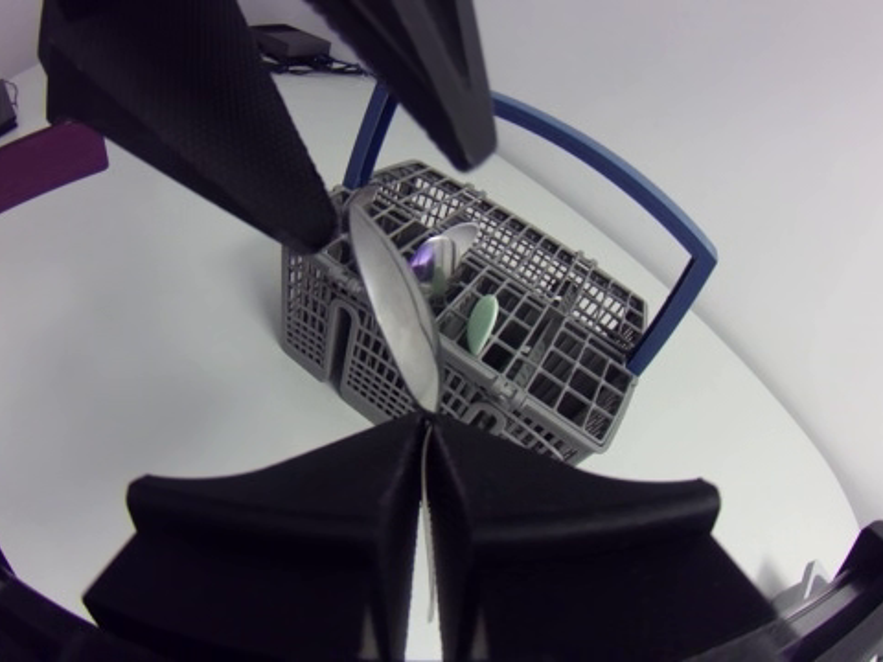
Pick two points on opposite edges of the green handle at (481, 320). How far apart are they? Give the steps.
Actual size ~ 3.0 cm
Opposite edges: (469, 351), (492, 295)
Size in pixels = sqrt((492 - 469)**2 + (351 - 295)**2) = 61 px
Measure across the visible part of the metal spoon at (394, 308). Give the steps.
Actual size ~ 1.3 cm
Opposite edges: (373, 317), (424, 296)
Size in pixels = sqrt((424 - 373)**2 + (317 - 296)**2) = 55 px
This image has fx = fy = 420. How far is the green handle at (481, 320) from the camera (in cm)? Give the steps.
Depth = focal length * actual size / size in pixels = 420 * 3.0 / 61 = 20.7 cm
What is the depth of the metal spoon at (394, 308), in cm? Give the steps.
Depth = focal length * actual size / size in pixels = 420 * 1.3 / 55 = 9.9 cm
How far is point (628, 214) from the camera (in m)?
0.572
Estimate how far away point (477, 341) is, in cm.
19.4
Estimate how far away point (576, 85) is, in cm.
53.8
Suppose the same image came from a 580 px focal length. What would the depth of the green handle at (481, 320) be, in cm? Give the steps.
Depth = focal length * actual size / size in pixels = 580 * 3.0 / 61 = 28.5 cm
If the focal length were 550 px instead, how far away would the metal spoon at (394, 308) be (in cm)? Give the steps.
Depth = focal length * actual size / size in pixels = 550 * 1.3 / 55 = 13.0 cm
